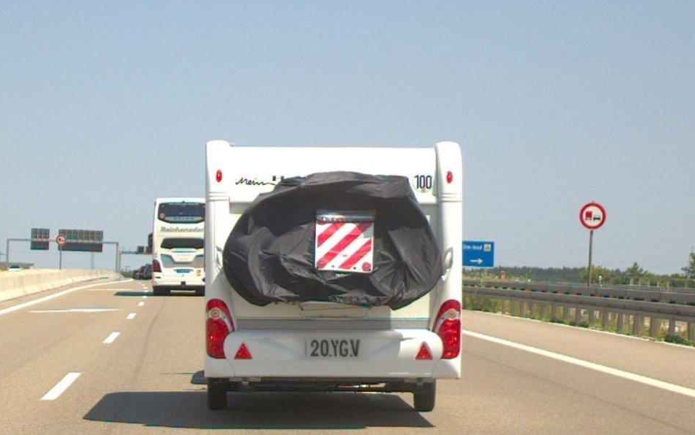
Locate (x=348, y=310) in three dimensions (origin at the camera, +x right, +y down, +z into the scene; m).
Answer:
(0.01, 0.76, 20.64)

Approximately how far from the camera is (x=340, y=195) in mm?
20300

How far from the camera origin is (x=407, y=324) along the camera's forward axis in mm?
20781

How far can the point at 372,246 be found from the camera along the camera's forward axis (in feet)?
66.6

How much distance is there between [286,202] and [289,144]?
2.69 feet

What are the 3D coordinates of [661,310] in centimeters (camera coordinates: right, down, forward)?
(649, 189, 5187)

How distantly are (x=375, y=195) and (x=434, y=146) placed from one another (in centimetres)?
90

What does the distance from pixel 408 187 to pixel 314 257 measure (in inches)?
37.6

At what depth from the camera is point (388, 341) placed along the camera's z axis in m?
20.7

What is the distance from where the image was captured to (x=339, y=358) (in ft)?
68.2

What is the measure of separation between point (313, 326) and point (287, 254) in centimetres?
79

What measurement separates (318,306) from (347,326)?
0.62 m

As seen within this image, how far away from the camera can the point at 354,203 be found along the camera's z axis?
20372 mm

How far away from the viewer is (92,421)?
73.8ft

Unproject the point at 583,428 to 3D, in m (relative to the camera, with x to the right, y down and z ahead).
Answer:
(2.09, 1.86, 22.16)

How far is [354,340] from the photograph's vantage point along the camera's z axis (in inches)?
815

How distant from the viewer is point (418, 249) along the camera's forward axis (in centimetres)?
2030

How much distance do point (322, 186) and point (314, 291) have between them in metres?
0.86
